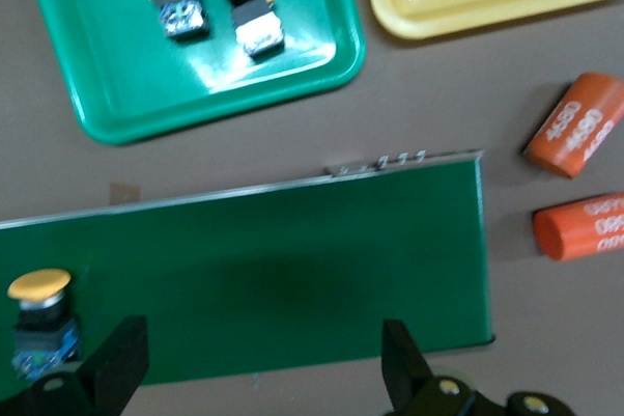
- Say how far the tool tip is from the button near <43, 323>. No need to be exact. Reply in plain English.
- Roughly 234 millimetres.
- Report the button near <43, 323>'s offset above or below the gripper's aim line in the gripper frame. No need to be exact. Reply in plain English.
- Go 63 millimetres down.
